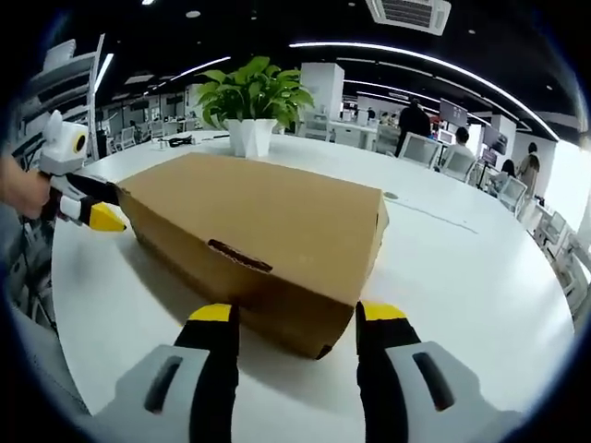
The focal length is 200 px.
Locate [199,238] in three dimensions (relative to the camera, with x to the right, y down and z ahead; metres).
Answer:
(-0.057, 0.012, 0.103)

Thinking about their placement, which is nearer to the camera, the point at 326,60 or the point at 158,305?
the point at 158,305

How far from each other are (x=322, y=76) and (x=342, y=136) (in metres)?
2.941

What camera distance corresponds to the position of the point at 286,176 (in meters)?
0.190

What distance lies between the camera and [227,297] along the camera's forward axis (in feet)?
0.408

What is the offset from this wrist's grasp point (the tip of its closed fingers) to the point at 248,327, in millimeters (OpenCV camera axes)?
(-53, 39, 18)

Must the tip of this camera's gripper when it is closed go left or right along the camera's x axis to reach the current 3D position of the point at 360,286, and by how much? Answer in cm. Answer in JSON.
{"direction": "right", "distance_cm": 1.8}

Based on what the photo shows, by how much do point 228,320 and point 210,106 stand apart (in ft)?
2.177

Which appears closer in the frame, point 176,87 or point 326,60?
point 326,60

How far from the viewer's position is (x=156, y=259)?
0.197 m

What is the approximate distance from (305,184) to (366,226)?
75 mm

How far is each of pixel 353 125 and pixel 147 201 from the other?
3240 millimetres

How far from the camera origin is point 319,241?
10.7 cm

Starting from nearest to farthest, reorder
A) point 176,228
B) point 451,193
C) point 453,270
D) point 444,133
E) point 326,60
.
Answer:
1. point 176,228
2. point 453,270
3. point 451,193
4. point 444,133
5. point 326,60

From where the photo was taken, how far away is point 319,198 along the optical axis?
0.152 m

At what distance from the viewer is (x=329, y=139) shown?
299.3 centimetres

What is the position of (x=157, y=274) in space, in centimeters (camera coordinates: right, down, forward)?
(-16.3, 6.6, 17.8)

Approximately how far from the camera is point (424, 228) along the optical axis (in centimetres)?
30.8

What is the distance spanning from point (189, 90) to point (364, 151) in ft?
22.624

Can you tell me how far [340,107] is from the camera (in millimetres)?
4963

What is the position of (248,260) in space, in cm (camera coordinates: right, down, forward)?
(-2.4, 2.1, 9.3)

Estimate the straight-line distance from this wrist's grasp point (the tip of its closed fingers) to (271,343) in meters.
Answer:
0.059

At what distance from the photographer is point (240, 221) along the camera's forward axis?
0.398 feet

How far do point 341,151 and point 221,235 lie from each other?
0.793 m

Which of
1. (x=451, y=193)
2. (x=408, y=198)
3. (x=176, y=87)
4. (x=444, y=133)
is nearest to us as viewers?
(x=408, y=198)

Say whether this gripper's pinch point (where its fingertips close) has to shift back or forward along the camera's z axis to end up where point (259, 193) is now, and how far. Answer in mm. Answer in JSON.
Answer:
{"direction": "forward", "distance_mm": 29}

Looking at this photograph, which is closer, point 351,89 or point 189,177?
point 189,177
